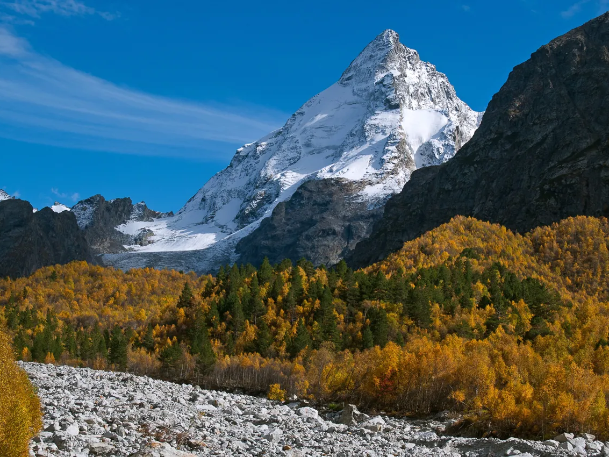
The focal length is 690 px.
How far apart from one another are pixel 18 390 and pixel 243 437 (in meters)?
17.9

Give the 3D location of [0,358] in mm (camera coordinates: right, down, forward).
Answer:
(-20783, 8909, 46547)

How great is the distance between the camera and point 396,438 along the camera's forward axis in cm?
6586

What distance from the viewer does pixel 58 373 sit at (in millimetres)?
75904

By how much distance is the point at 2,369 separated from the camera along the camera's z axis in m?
44.0

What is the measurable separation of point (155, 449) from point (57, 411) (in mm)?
10623

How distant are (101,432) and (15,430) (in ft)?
27.4

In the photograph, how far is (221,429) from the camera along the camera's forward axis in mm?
56204

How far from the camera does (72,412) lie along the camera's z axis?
1977 inches

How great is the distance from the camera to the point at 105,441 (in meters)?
44.0

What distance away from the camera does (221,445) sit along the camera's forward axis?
49.9 m

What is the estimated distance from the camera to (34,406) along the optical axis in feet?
149

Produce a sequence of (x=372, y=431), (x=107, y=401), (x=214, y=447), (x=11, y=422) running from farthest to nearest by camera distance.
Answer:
1. (x=372, y=431)
2. (x=107, y=401)
3. (x=214, y=447)
4. (x=11, y=422)

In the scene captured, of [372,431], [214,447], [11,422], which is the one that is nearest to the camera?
[11,422]

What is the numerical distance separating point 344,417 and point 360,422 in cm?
365

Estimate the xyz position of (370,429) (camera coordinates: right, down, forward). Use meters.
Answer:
(6.75, 20.56, 70.20)

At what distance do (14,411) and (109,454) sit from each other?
6.25 meters

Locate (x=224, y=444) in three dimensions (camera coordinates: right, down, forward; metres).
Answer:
(-5.82, 15.81, 50.03)

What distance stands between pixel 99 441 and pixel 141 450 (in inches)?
110

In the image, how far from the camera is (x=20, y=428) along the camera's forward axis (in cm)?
3866

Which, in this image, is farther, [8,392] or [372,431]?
[372,431]

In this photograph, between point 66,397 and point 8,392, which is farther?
point 66,397
